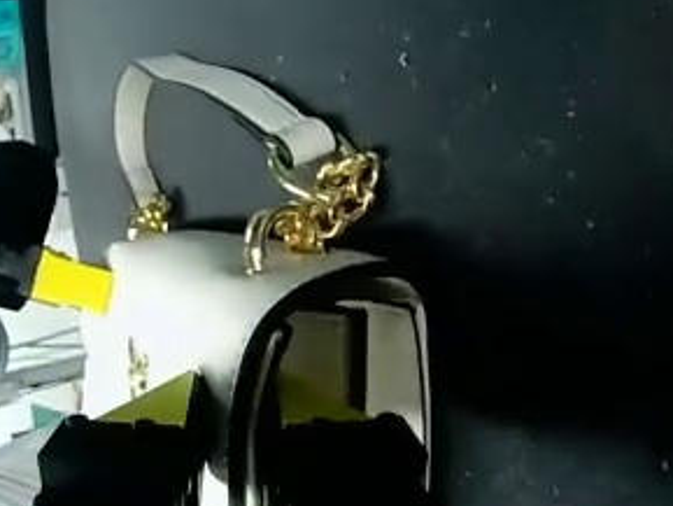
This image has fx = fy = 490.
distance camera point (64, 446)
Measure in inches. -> 2.9 inches
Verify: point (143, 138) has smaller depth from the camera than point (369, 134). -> No
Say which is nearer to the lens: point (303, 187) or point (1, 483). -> Point (303, 187)
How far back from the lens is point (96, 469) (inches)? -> 2.8 inches
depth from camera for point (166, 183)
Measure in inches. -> 10.1 inches
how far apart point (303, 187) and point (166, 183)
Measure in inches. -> 6.0 inches
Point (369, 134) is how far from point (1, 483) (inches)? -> 52.5 inches
